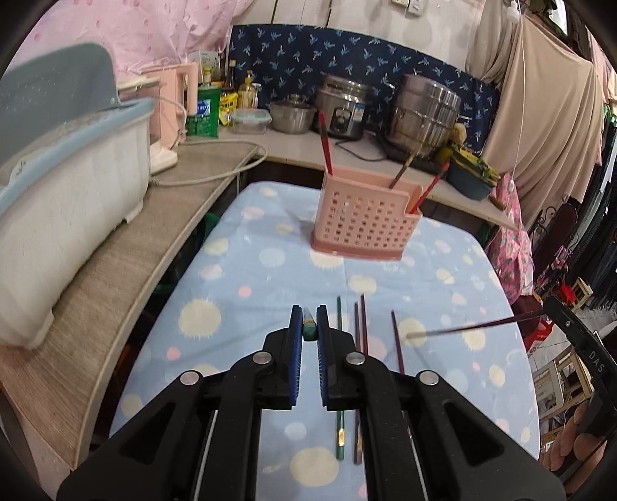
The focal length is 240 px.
1. Need the closer of the point at (277, 283) and the point at (261, 399) to the camera.
point at (261, 399)
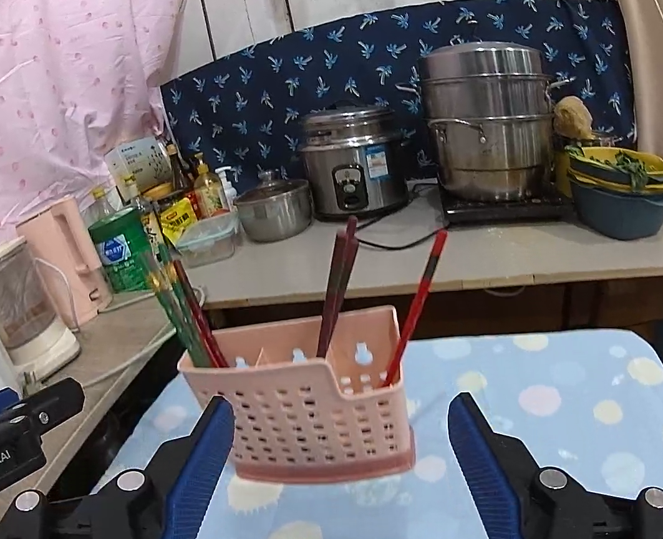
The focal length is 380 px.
2. Need the closer of the point at (269, 325) and the point at (103, 208) to the camera.
point at (269, 325)
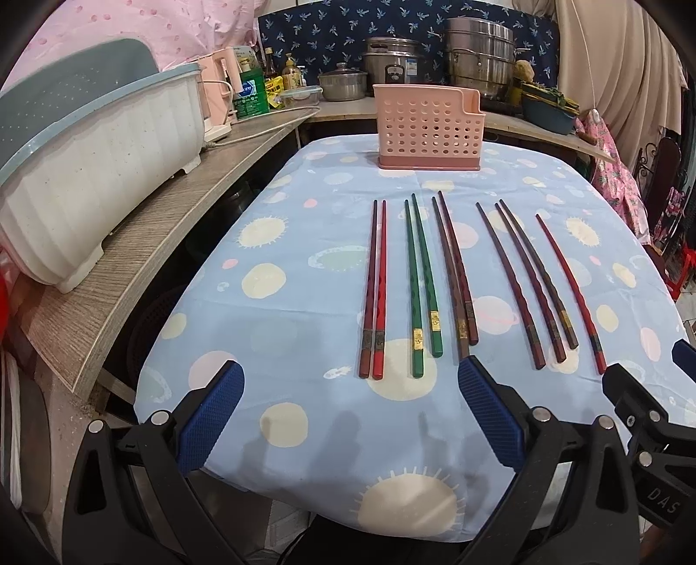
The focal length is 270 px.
3. Need the closer of the point at (527, 138) and the point at (497, 377) to the camera.
point at (497, 377)
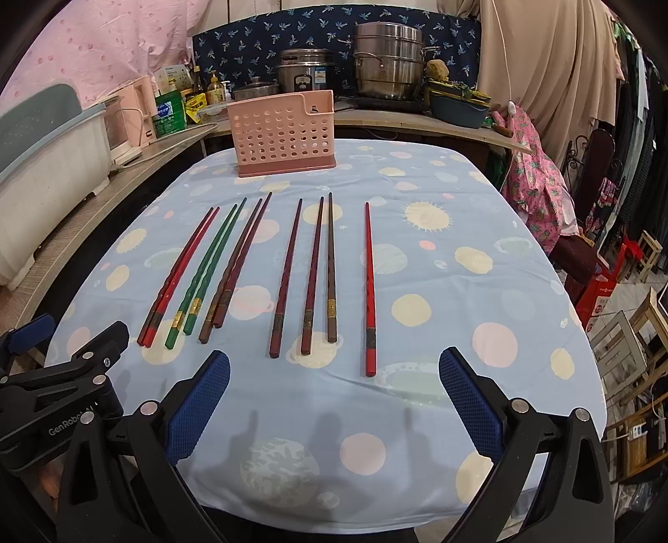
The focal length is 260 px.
4. Need the closer of the point at (239, 87) and the point at (156, 244) to the camera.
point at (156, 244)
